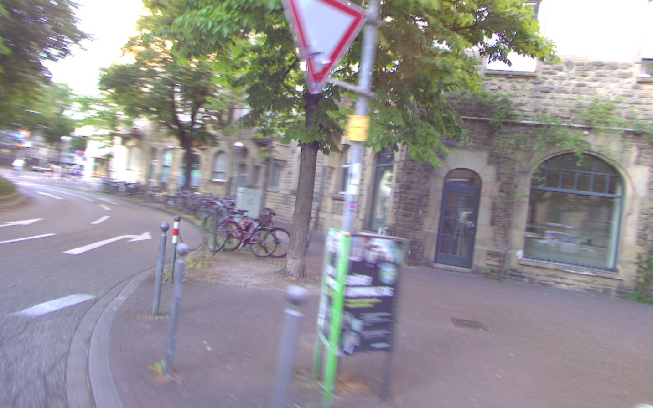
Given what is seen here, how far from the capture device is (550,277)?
11835 millimetres

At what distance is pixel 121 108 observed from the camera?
105 feet

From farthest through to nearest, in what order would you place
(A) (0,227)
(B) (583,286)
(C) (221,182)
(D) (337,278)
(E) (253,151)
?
(C) (221,182)
(E) (253,151)
(B) (583,286)
(A) (0,227)
(D) (337,278)

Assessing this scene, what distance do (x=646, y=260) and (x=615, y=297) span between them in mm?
1154

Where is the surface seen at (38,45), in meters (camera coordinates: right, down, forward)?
(-9.17, -4.85, 13.81)

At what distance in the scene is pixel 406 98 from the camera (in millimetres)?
6560

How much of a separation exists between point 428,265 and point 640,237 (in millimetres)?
5135

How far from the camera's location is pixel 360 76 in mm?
3574

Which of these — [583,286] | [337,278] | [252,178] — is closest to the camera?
[337,278]

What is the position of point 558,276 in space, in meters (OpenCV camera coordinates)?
(5.90, 1.77, 11.80)

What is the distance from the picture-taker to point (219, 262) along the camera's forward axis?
882 cm

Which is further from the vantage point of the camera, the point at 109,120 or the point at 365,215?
the point at 109,120

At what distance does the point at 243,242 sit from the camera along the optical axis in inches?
409

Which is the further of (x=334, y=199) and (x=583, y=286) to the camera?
(x=334, y=199)

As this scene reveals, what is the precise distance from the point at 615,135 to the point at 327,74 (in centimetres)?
1090

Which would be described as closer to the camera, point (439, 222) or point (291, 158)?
point (439, 222)

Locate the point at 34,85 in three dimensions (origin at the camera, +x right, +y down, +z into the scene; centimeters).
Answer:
(-1217, -475, 1817)

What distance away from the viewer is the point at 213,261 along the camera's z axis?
29.0 ft

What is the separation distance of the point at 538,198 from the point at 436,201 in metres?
6.20

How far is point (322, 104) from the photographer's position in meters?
7.45

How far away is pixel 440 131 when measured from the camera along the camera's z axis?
291 inches

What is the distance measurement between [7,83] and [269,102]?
15.4 metres

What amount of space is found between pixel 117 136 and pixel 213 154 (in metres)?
8.40
